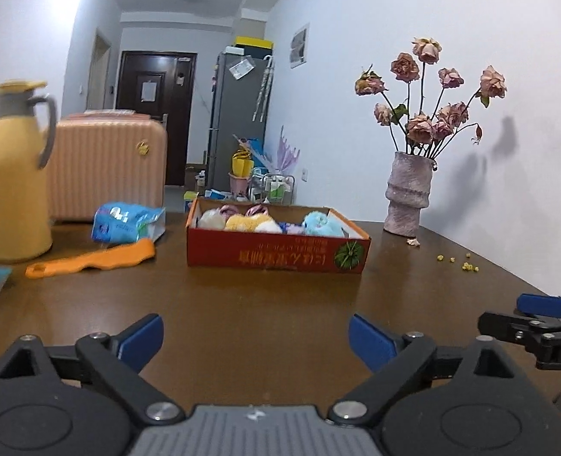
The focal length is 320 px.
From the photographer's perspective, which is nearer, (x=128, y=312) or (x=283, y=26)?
(x=128, y=312)

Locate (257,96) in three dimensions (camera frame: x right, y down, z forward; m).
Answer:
(-0.221, -1.352, 3.121)

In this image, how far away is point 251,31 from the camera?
341.2 centimetres

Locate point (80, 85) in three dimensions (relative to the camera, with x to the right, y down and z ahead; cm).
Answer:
(-199.5, -147.9, 257.7)

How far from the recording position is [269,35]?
318.8 centimetres

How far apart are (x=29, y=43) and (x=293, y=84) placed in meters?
2.44

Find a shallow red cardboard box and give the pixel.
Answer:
(276, 255)

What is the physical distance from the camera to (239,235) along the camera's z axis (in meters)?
0.52

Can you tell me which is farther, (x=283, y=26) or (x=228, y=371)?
(x=283, y=26)

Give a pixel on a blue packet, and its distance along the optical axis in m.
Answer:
(126, 220), 0.561 m

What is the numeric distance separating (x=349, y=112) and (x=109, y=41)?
11.621 feet

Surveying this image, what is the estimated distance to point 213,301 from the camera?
430 mm

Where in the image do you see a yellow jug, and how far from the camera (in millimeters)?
(16,171), 384 millimeters

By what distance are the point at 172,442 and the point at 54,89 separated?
305.3cm

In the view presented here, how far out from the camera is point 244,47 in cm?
301.2

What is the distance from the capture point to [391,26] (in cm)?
122.8

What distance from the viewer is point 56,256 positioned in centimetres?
46.8

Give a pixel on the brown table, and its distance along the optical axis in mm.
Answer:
[259, 300], 452 mm

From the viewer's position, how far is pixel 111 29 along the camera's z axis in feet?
10.40

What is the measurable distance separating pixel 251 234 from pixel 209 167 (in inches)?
115.16

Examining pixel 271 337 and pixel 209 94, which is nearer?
pixel 271 337
